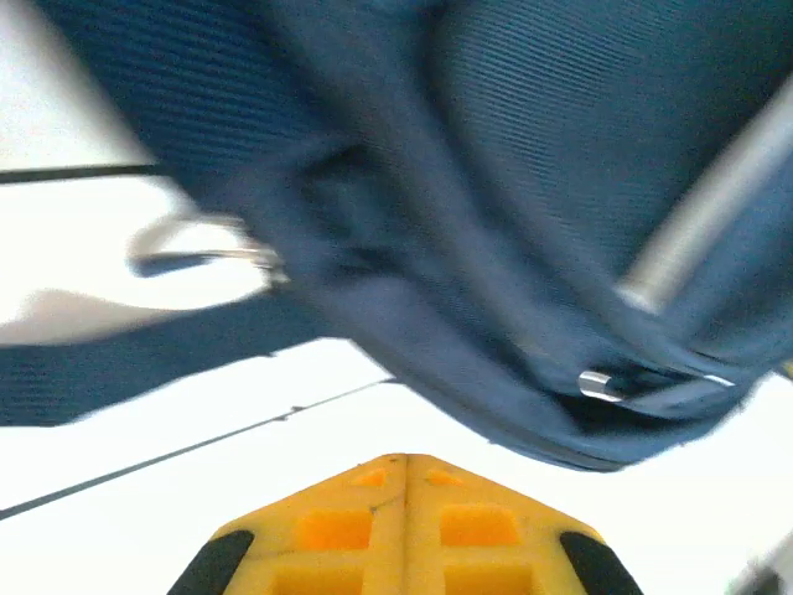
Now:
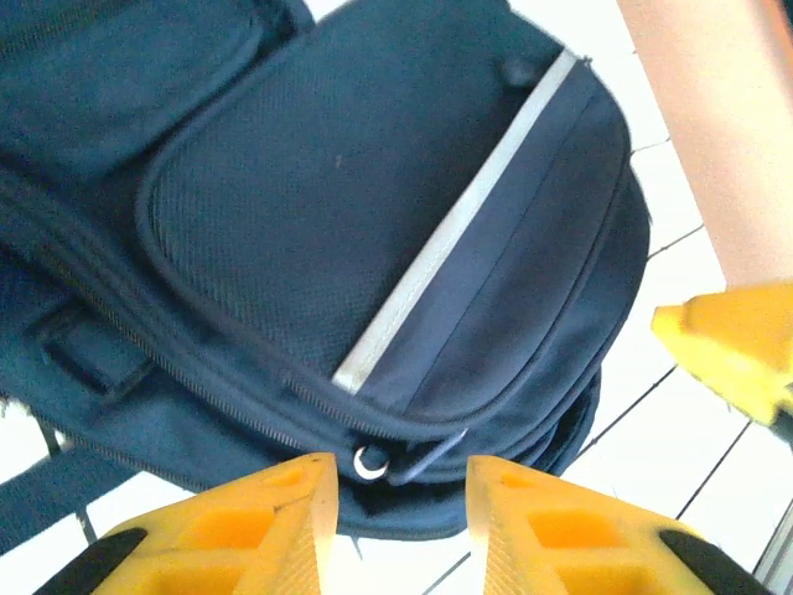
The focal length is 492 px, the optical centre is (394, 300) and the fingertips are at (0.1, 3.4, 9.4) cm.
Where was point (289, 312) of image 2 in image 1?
[577, 206]
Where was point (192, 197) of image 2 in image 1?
[499, 53]
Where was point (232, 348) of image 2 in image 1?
[509, 232]
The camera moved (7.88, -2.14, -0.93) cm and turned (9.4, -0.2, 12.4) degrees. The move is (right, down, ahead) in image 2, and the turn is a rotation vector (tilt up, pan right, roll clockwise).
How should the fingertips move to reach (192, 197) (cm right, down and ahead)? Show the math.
Same point in image 1: (499, 53)
Lens distortion: small
Corrected for the turn = (499, 53) rotated by (-9.4, 0.2, -12.4) degrees = (450, 131)
Disparity in x = 450 - 192 = 258 px
Pixels from centre = 450 - 394 = 56 px
Depth = (focal length × move right - pixels from centre × move ahead) / disparity = (492 × 7.88 - 56 × (-0.93)) / 258 = (3876.96 - (-52.08)) / 258 = 3929.04 / 258 = 15.2 cm
Right of the camera = (x - centre x) × depth / focal length = (192 - 394) × 15.2 / 492 = -6.2 cm
Down from the camera = (y - centre y) × depth / focal length = (197 - 300) × 15.2 / 492 = -3.2 cm
From the fingertips = (right, down, depth) - fingertips = (-6.2, -3.2, 15.2) - (0.1, 3.4, 9.4) = (-6.3, -6.6, 5.8) cm
Between the fingers? no
